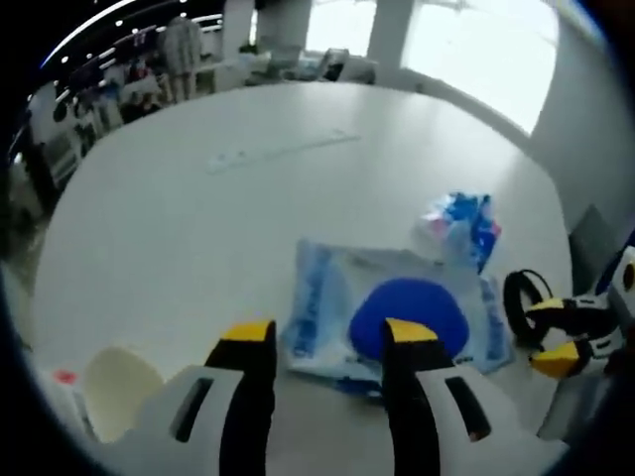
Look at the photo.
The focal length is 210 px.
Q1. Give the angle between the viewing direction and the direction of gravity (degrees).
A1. 39 degrees

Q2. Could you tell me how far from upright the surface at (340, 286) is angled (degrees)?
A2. 78 degrees

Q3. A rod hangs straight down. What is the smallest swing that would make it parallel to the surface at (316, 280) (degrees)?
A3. 53 degrees

